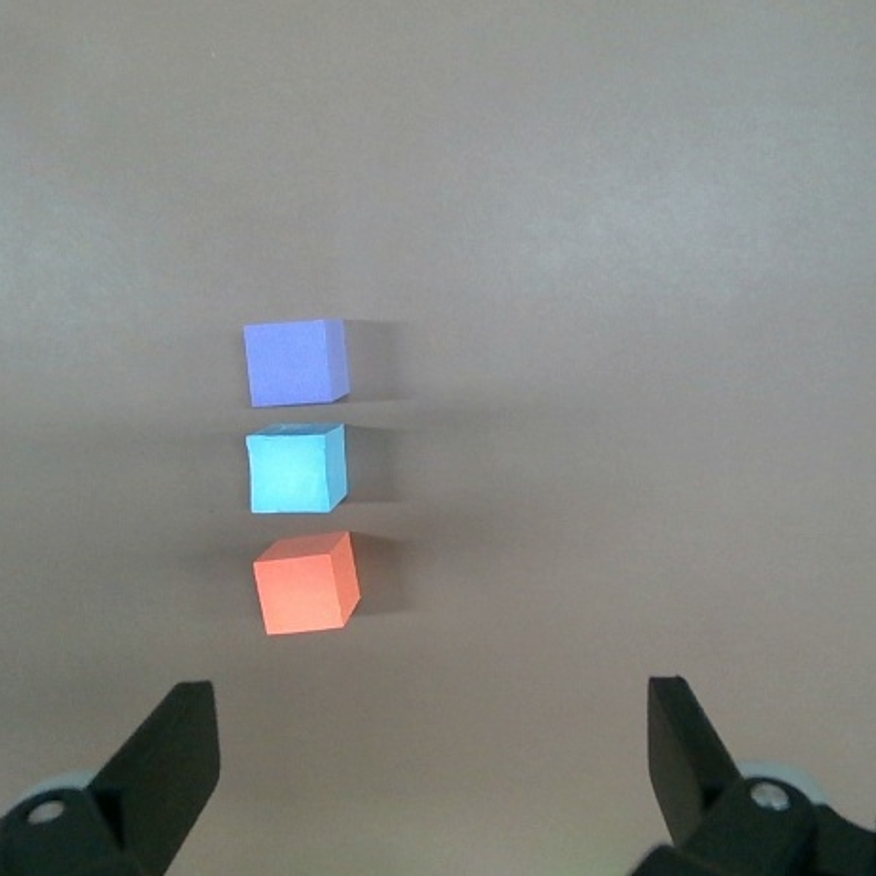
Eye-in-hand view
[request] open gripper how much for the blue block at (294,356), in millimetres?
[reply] 70 millimetres
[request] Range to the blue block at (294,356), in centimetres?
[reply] 53.2 centimetres
